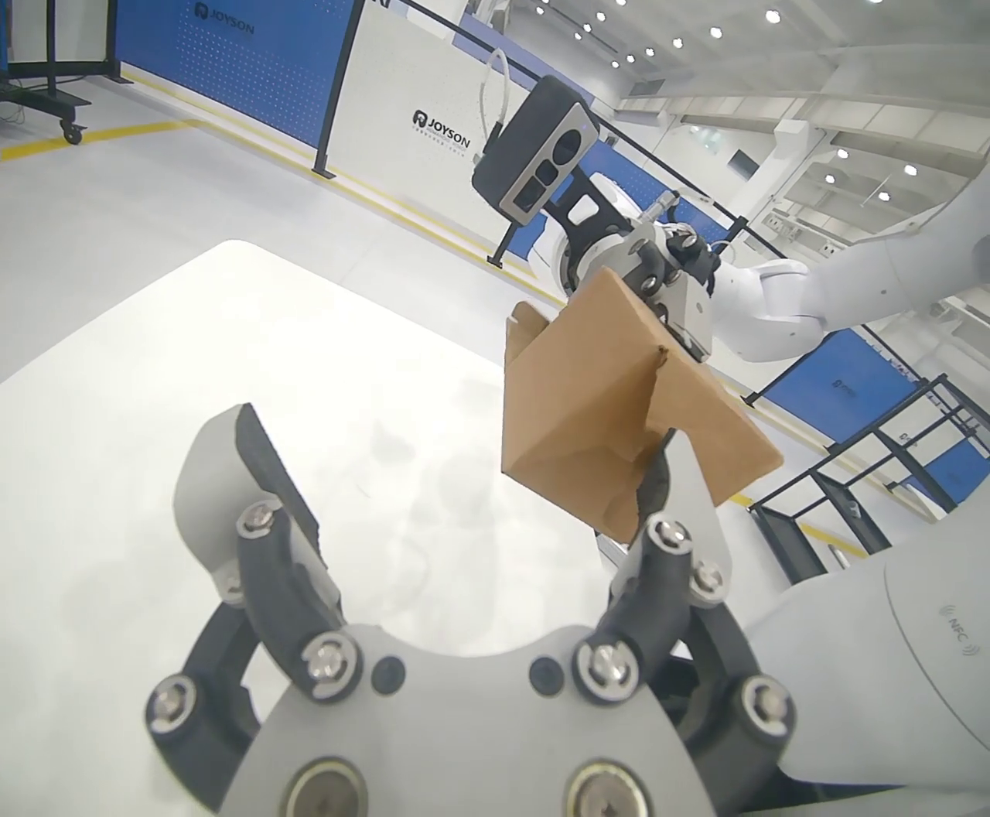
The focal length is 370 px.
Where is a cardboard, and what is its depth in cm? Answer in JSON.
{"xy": [599, 381], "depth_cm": 13.2}
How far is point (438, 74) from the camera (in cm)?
220.1
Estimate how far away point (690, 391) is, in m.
0.125
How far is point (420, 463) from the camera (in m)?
0.416
